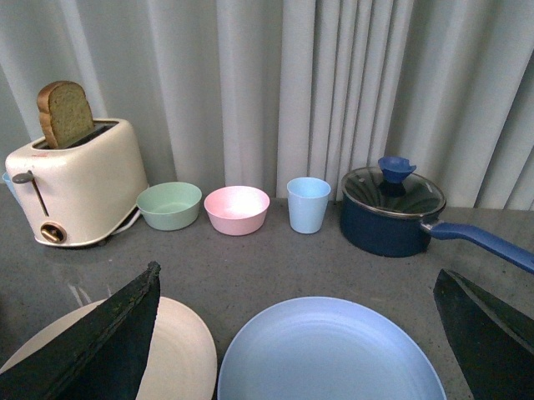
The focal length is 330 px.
Prompt: Should the operator aim the camera further left or right to frame the toaster in the middle?
[1] left
[2] right
Response: 1

Prompt: What sign is the toaster's horizontal offset from centre if rightward counts as positive, negative or positive?
[1] negative
[2] positive
Response: 1

Prompt: Pushing it away from the image centre, which direction does the cream plate located at 180,372 go: left or right?
[1] right
[2] left
Response: 2

